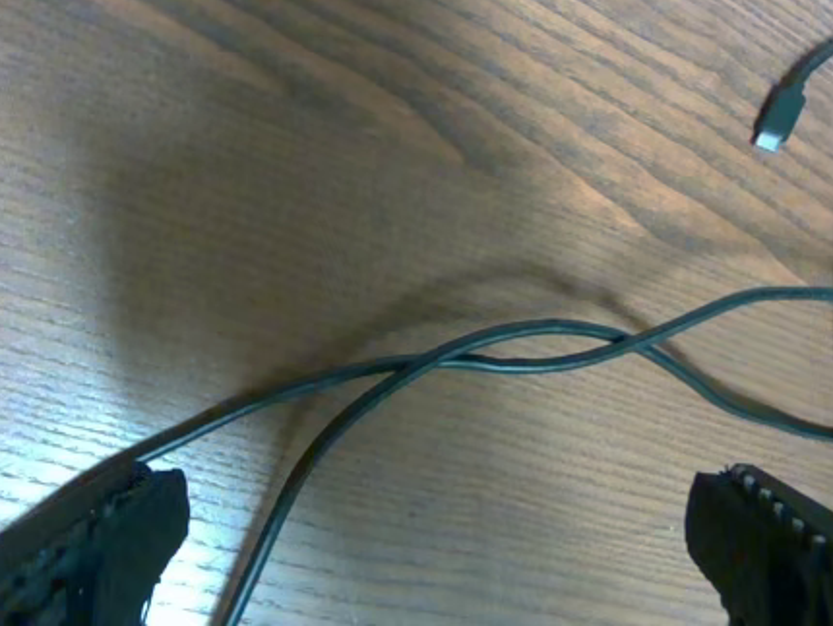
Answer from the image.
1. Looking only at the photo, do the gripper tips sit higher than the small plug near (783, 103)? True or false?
False
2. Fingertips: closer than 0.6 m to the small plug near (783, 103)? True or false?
True
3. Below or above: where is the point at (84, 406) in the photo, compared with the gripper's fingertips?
Above
